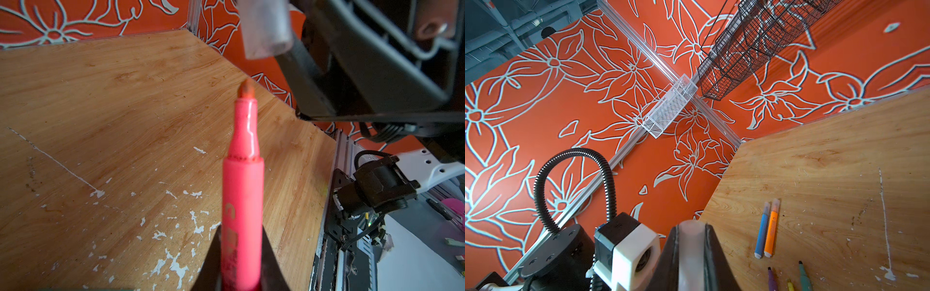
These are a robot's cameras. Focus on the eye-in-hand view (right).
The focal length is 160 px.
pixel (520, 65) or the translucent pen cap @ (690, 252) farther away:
pixel (520, 65)
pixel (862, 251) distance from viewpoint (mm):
252
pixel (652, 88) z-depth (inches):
31.3
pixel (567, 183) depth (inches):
23.5
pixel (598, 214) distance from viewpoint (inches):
24.2
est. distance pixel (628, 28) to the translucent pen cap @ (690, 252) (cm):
94.0
